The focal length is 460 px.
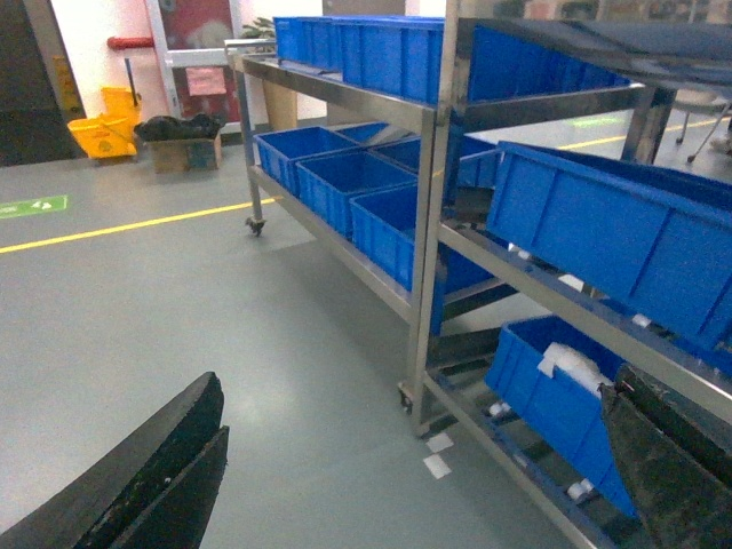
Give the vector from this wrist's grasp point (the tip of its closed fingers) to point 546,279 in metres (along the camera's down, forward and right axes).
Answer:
(-0.030, 0.679, 0.278)

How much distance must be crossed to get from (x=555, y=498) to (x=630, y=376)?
944 millimetres

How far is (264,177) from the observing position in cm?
218.0

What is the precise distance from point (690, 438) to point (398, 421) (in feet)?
4.528

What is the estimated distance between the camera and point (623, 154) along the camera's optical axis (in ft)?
4.508

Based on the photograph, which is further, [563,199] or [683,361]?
[563,199]

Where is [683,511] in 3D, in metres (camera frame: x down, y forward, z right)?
(0.040, 0.082, 0.054)

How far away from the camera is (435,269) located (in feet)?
3.405

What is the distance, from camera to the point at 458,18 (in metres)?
0.789

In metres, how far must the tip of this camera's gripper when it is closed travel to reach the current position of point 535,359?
0.987

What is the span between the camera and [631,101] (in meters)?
1.245

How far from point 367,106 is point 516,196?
50.4 centimetres

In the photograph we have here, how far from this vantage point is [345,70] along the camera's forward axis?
4.262 ft

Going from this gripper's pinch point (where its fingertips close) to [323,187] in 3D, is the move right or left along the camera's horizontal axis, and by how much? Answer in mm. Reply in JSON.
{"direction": "left", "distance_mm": 195}

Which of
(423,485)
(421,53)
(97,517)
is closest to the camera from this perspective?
(97,517)

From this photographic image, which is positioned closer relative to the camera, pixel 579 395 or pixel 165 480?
pixel 165 480

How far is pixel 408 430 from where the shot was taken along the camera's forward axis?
54.02 inches

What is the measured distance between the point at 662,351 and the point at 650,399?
628mm

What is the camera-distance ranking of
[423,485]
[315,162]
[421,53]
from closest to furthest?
[421,53], [423,485], [315,162]

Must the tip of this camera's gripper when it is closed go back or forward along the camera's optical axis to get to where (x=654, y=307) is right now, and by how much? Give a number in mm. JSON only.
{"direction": "forward", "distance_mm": 563}

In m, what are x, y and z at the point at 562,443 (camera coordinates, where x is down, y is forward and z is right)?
(0.337, 0.974, 0.393)

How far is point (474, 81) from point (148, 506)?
3.585 feet

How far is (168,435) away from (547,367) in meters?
1.001

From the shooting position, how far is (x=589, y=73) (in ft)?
3.873

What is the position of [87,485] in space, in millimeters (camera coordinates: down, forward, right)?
(30, 69, -43)

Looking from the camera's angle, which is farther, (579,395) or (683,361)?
(579,395)

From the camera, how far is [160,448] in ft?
0.246
